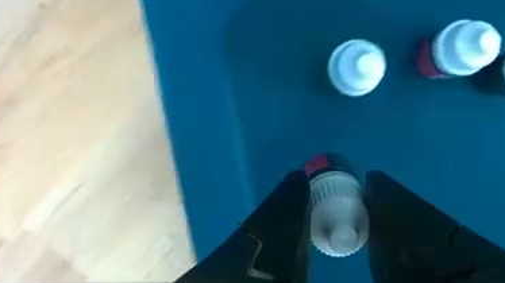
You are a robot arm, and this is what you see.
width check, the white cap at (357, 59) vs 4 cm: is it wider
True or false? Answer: False
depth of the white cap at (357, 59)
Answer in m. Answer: Around 0.133 m
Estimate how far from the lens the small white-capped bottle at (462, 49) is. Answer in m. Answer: Around 0.133 m
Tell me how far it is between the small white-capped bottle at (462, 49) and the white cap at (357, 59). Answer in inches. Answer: Around 1.3 in
